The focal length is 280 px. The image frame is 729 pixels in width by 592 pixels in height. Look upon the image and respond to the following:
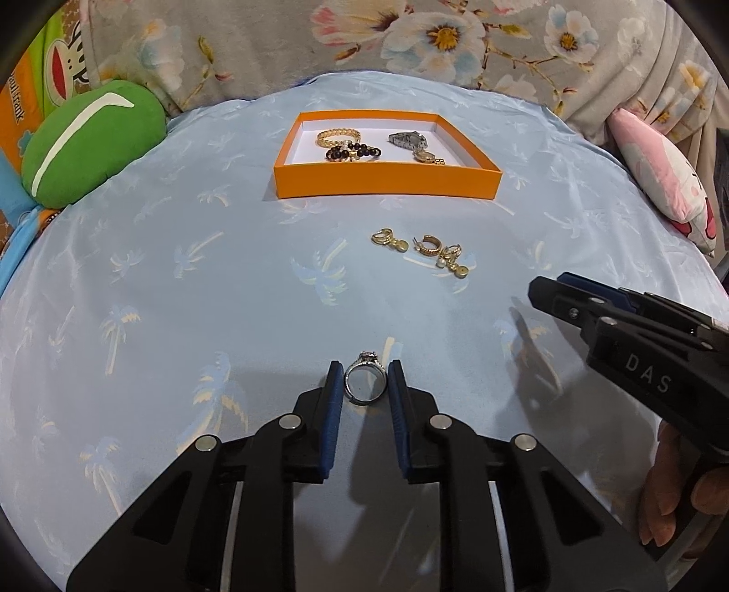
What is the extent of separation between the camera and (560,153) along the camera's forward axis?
0.362m

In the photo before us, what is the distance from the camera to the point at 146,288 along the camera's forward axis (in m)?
0.159

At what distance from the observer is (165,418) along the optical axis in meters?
0.106

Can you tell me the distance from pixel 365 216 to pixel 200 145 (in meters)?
0.329

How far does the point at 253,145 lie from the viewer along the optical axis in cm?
31.8

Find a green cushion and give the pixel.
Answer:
(91,141)

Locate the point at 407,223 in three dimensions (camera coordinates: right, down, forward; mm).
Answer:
(33, -55, 209)

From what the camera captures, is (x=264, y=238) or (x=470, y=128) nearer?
(x=264, y=238)

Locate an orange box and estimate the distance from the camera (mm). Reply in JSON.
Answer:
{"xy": [387, 181], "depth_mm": 225}

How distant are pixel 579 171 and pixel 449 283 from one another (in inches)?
17.20

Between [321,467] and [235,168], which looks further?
[235,168]

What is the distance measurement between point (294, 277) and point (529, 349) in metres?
0.147

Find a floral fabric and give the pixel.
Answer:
[410,41]

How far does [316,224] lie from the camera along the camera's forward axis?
8.04 inches

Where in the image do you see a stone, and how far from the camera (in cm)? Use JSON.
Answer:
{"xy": [365, 384], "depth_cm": 12.7}

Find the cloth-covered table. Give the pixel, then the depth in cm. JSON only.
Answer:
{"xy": [182, 283], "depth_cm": 16.3}

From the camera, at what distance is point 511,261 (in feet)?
0.613

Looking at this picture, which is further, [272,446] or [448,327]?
[448,327]

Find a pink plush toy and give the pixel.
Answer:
(660, 178)

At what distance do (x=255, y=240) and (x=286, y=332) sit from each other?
8.6 centimetres

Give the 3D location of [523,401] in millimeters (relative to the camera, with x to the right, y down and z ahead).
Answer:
(81, 54, 119)

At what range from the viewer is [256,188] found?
244 mm

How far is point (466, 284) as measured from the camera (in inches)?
6.67
